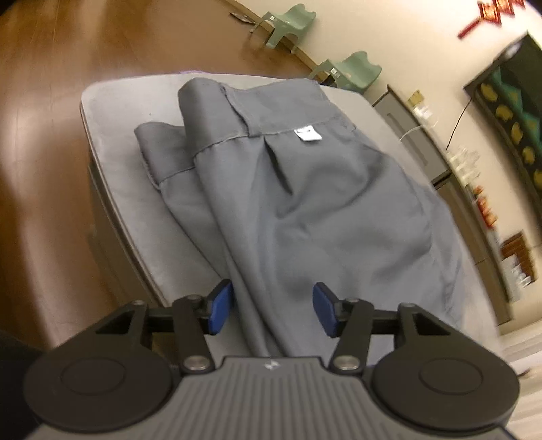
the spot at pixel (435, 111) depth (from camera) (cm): 142.4
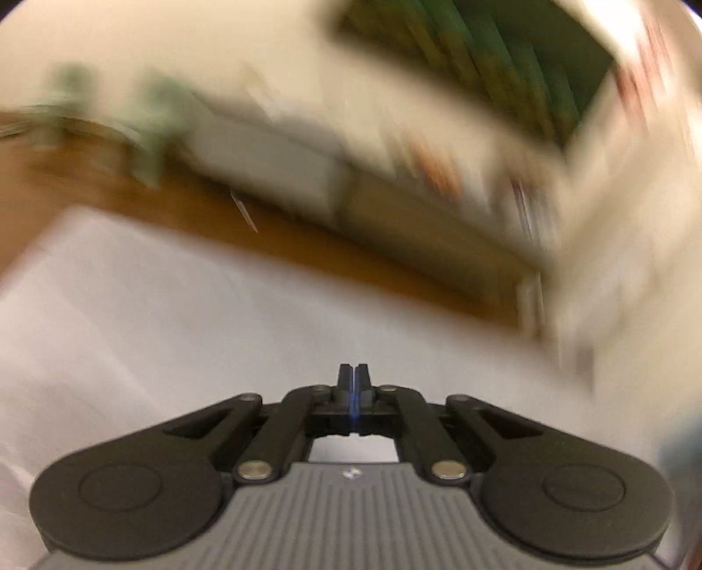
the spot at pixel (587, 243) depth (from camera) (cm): 166.9
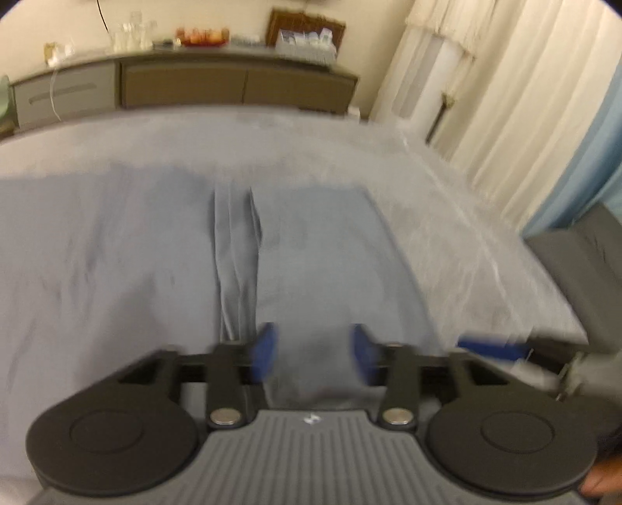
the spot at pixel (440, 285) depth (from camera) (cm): 28.1
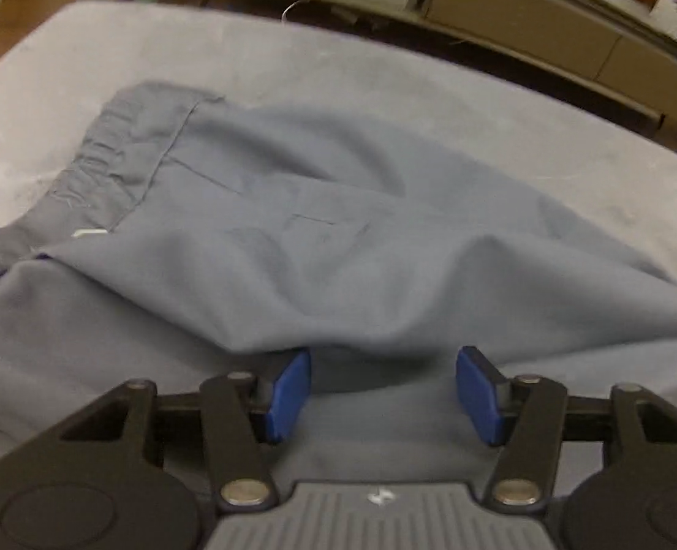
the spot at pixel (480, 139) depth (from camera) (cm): 34.4
